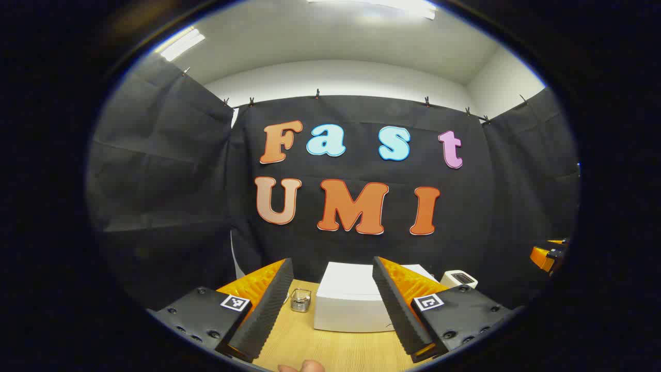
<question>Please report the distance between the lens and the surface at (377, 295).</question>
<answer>~36.0 centimeters</answer>
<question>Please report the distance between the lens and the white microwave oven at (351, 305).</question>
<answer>~35.1 centimeters</answer>
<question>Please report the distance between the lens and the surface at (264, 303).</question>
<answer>~6.9 centimeters</answer>
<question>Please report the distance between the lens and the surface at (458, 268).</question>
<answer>~73.3 centimeters</answer>
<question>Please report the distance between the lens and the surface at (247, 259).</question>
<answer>~99.9 centimeters</answer>
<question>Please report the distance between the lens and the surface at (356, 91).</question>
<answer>~98.4 centimeters</answer>
